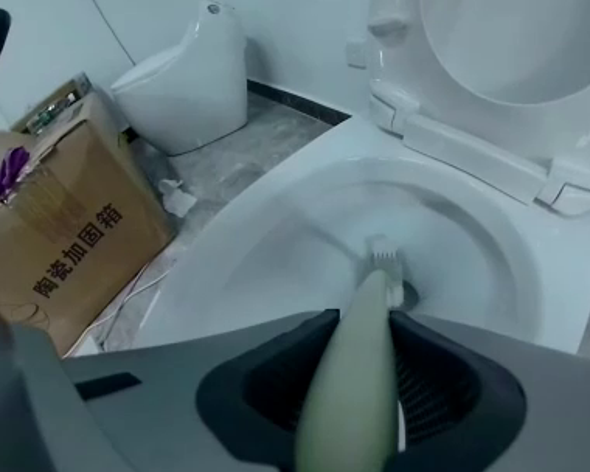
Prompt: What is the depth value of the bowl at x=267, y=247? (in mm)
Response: ~280 mm.

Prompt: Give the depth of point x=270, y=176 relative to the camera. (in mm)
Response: ~285 mm.

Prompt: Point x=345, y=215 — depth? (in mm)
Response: ~329 mm.

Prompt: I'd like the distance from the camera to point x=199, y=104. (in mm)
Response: ~975 mm.

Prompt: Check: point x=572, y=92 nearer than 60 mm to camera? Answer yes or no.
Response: No.

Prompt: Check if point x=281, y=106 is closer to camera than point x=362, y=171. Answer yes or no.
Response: No.

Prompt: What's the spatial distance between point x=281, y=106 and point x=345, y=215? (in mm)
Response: ~1174 mm.

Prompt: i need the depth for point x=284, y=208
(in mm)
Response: ~276 mm.

